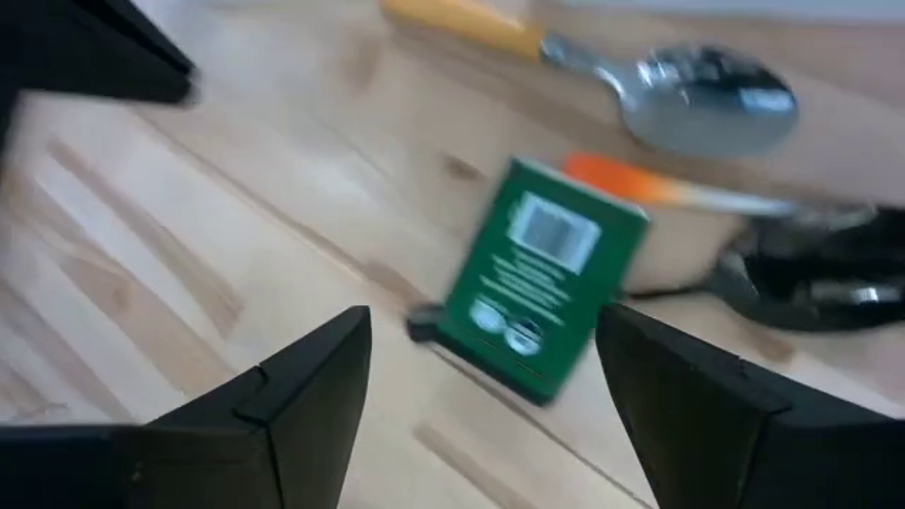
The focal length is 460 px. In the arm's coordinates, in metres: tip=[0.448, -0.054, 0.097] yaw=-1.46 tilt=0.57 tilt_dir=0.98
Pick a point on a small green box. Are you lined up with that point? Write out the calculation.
Small green box: at (545, 276)
Where the gripper would land: (562, 301)
Offset right in the picture ≈ -0.006 m
Offset up in the picture ≈ 0.010 m
Picture right, in the arm's axes = (cos(yaw), sin(yaw)) = (cos(-1.46), sin(-1.46)) = (0.111, -0.994)
Picture up, in the arm's axes = (-sin(yaw), cos(yaw)) = (0.994, 0.111)
Move = offset right × picture right + offset up × picture up = -0.006 × (0.111, -0.994) + 0.010 × (0.994, 0.111) = (0.009, 0.007) m
Goal = tip + move = (0.448, -0.054) + (0.009, 0.007) = (0.457, -0.047) m
Length of the move = √(0.009² + 0.007²) = 0.011 m
Lined up (within 0.02 m)? 0.011 < 0.02, so yes
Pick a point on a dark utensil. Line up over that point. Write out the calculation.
Dark utensil: at (813, 269)
Where the gripper would land: (562, 301)
Offset right in the picture ≈ 0.080 m
Offset up in the picture ≈ 0.013 m
Picture right, in the arm's axes = (cos(yaw), sin(yaw)) = (cos(-1.46), sin(-1.46)) = (0.111, -0.994)
Picture up, in the arm's axes = (-sin(yaw), cos(yaw)) = (0.994, 0.111)
Move = offset right × picture right + offset up × picture up = 0.080 × (0.111, -0.994) + 0.013 × (0.994, 0.111) = (0.022, -0.078) m
Goal = tip + move = (0.448, -0.054) + (0.022, -0.078) = (0.470, -0.132) m
Length of the move = √(0.022² + (-0.078)²) = 0.081 m
Lined up before the move (within 0.02 m)? 0.081 ≥ 0.02, so no
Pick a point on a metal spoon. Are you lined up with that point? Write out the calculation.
Metal spoon: at (709, 98)
Where the gripper would land: (562, 301)
Offset right in the picture ≈ 0.049 m
Offset up in the picture ≈ 0.073 m
Picture right, in the arm's axes = (cos(yaw), sin(yaw)) = (cos(-1.46), sin(-1.46)) = (0.111, -0.994)
Picture up, in the arm's axes = (-sin(yaw), cos(yaw)) = (0.994, 0.111)
Move = offset right × picture right + offset up × picture up = 0.049 × (0.111, -0.994) + 0.073 × (0.994, 0.111) = (0.078, -0.041) m
Goal = tip + move = (0.448, -0.054) + (0.078, -0.041) = (0.526, -0.095) m
Length of the move = √(0.078² + (-0.041)²) = 0.088 m
Lined up (within 0.02 m)? 0.088 ≥ 0.02, so no
